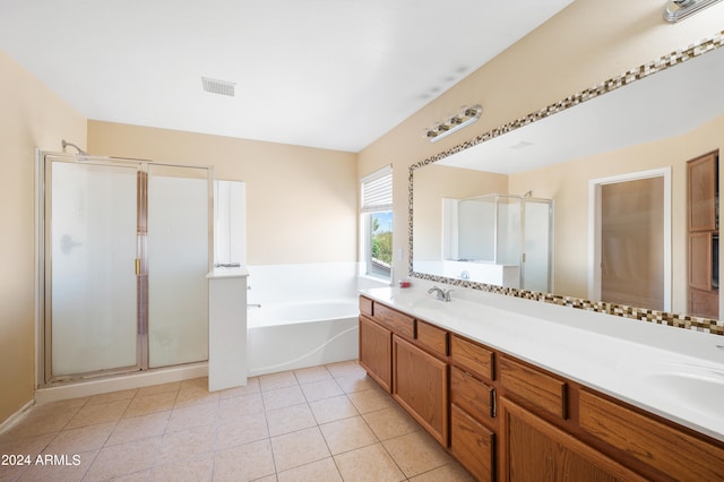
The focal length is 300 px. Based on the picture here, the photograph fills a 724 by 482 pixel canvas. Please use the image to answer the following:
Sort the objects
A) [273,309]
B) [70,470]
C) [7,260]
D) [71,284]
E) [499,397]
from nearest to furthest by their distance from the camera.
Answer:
[499,397] < [70,470] < [7,260] < [71,284] < [273,309]

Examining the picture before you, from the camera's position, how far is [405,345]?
204 cm

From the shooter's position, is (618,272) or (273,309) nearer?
(618,272)

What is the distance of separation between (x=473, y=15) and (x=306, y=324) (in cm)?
274

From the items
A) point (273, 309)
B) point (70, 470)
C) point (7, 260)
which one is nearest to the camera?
point (70, 470)

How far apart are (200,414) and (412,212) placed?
2.44 m

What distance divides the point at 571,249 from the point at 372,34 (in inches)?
67.4

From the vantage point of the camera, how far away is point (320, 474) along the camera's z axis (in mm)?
1635

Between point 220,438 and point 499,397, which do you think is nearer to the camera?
point 499,397

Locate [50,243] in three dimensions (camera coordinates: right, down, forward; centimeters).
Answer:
(-257, 2, 246)

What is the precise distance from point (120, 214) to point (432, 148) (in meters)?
2.84

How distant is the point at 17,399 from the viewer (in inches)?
84.7

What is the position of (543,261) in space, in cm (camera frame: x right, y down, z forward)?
(104, 12, 171)

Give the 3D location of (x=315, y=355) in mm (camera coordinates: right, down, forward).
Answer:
(-476, 1165, 3029)

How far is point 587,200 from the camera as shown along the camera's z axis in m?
1.51

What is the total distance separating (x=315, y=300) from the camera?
4094 millimetres

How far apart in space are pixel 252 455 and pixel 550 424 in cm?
163

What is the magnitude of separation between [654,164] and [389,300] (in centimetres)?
167

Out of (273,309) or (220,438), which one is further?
(273,309)

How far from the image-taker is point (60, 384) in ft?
8.05

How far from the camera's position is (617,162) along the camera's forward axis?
4.60ft

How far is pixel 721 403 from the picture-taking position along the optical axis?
944 mm

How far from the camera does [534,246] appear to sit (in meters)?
1.79
